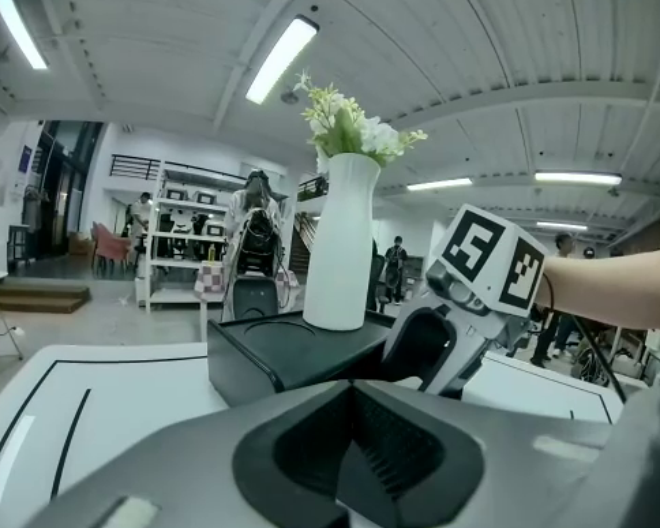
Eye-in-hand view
how far between point column 247, row 107 and point column 246, row 145
Use feet.
=> 2.9 feet
Is the separation between point column 368, row 143 and the camera under 0.3 feet? (Y/N)
=> N
How far does point column 246, row 145 lie from the point of view of this shot? Use feet.
=> 10.8 feet
What's the z-distance of point column 247, row 107 from the camera? Use feet.
=> 8.1 feet
Estimate the distance between the camera and point column 332, row 307. Use feet.
=> 0.8 feet
If you measured straight from point column 277, row 194 to point column 332, row 307 with a ruler, what would you get? Use feet.
=> 11.0 feet
So how far is point column 542, row 269 from point column 368, row 143? Use feet.
=> 0.8 feet
